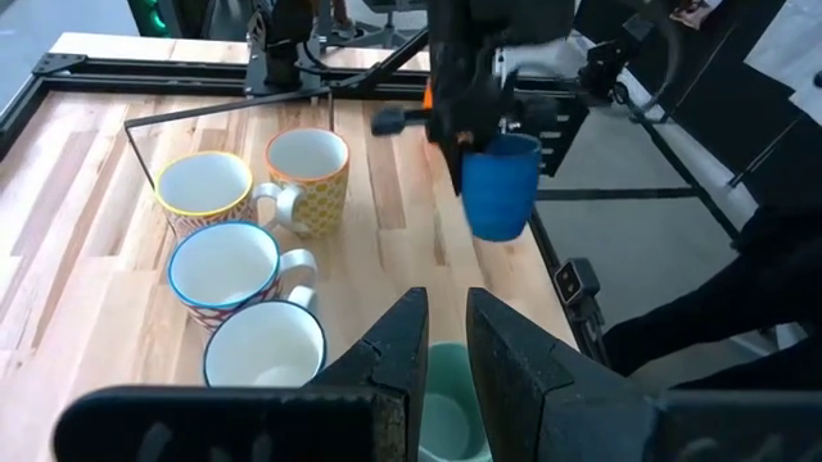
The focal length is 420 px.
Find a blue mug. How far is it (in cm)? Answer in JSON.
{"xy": [498, 186], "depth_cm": 42.2}
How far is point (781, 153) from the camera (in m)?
1.97
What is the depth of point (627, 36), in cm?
72.9
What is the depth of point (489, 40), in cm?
35.4
